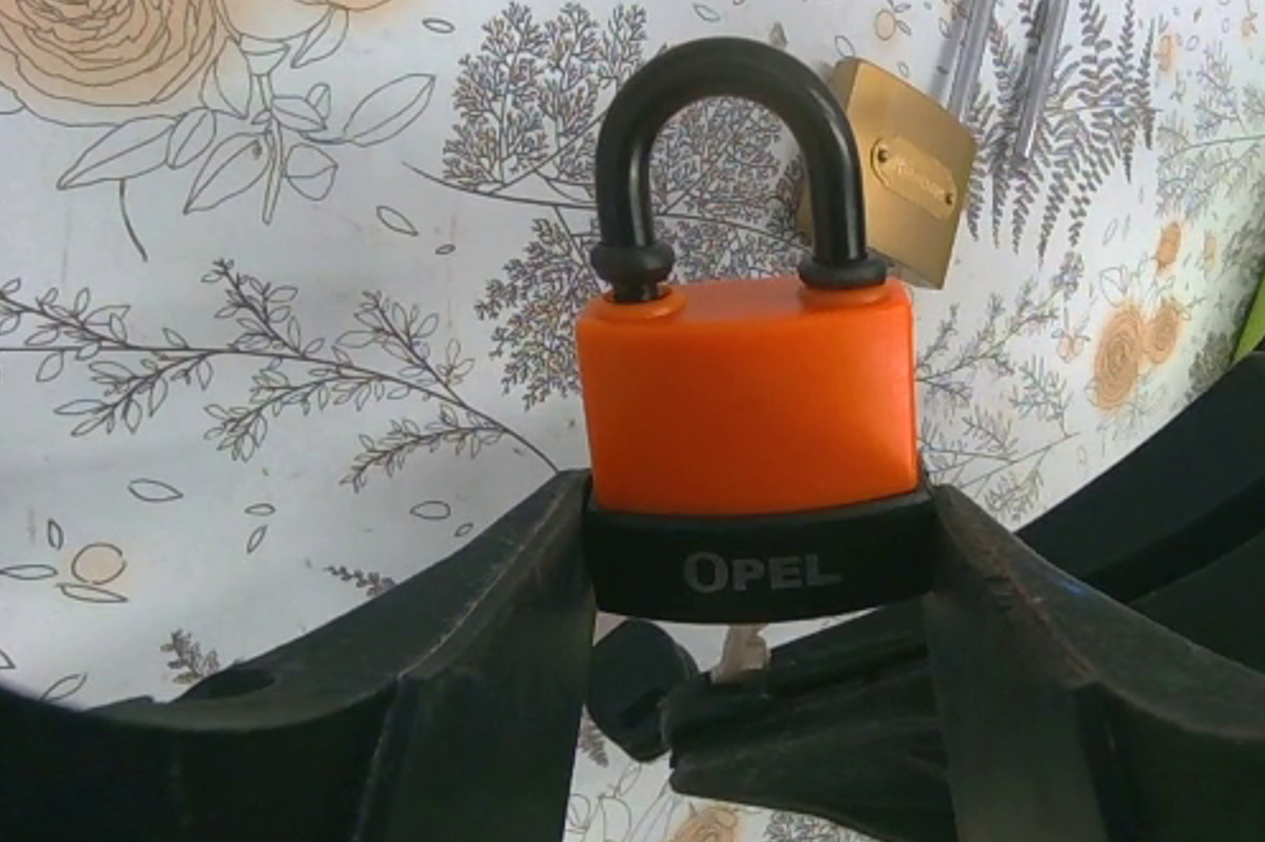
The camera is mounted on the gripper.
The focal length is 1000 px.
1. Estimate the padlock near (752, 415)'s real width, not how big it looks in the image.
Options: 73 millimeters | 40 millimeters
40 millimeters
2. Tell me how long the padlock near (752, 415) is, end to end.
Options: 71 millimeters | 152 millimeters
71 millimeters
